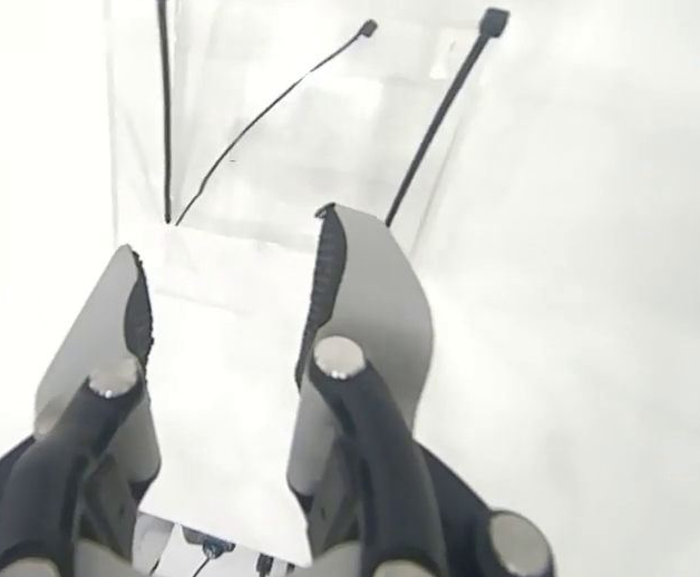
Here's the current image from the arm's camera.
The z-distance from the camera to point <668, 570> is 27.3 cm.
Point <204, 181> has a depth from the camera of 17.7 cm.
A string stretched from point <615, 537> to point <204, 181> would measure 24.0 cm.
